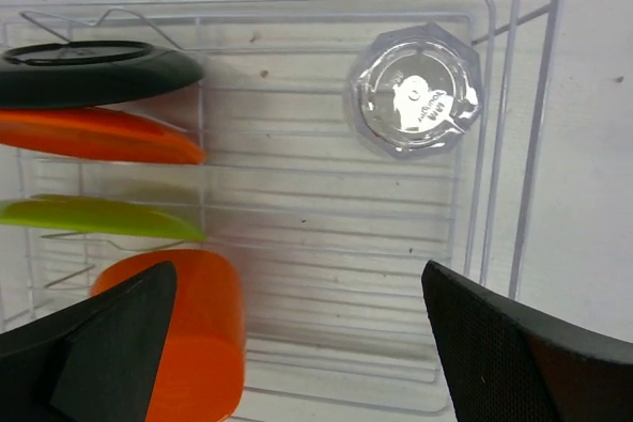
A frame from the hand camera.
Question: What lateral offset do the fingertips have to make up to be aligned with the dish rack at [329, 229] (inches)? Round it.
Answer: 1 in right.

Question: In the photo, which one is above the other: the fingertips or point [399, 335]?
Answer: The fingertips appear above point [399, 335] in the photo.

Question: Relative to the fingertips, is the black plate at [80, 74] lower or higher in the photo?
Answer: In the photo, the black plate at [80, 74] appears higher than the fingertips.

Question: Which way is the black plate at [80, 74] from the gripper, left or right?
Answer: Hmm, left.

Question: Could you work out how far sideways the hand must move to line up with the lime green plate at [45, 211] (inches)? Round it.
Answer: It's 5 in left.

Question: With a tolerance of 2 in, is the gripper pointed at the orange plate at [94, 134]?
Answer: No.

